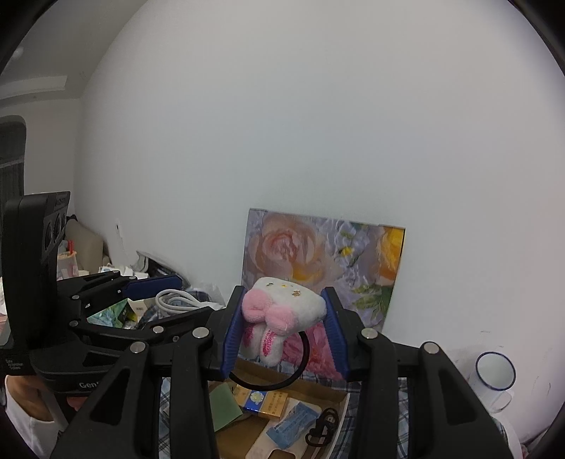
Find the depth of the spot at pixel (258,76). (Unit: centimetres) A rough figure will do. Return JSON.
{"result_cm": 39}
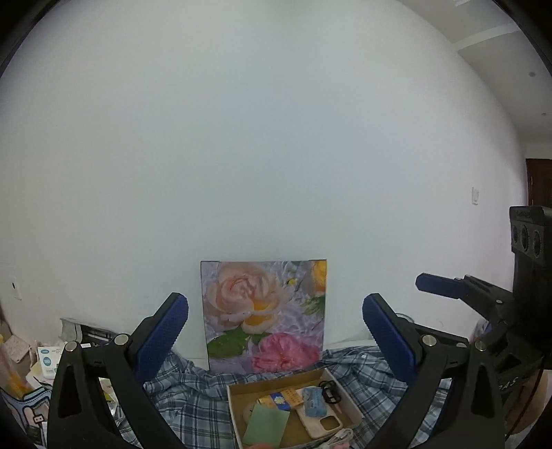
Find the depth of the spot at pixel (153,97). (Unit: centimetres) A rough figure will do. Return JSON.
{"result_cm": 38}
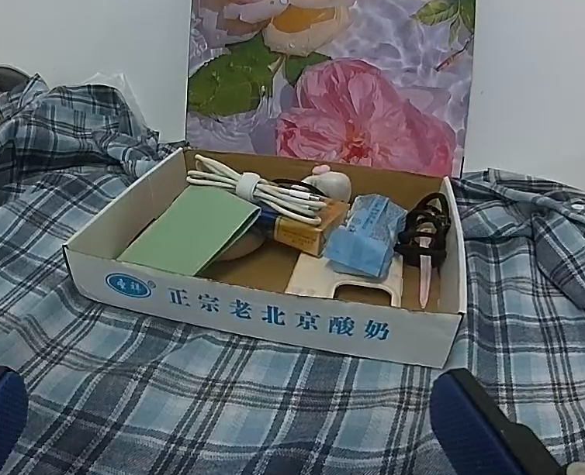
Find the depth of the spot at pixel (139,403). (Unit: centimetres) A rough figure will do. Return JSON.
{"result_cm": 22}
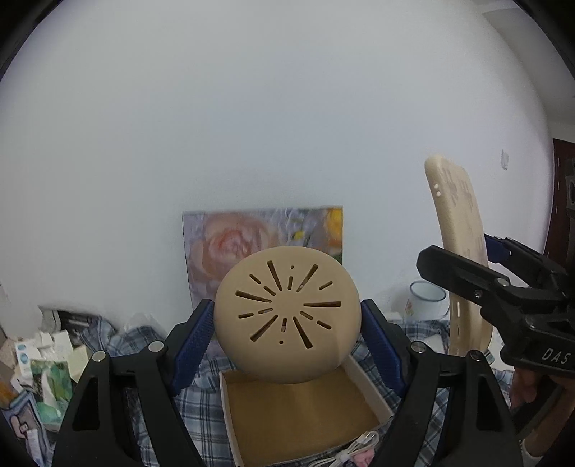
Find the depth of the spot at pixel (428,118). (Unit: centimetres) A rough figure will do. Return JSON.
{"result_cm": 42}
